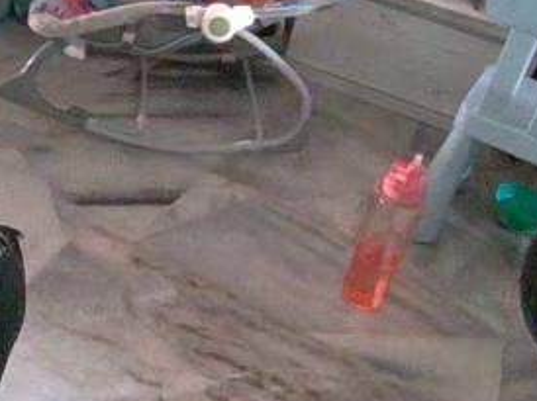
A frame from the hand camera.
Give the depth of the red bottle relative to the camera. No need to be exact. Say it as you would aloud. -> One hundred twenty-five centimetres.
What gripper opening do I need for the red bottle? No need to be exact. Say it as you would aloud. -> Eight centimetres.
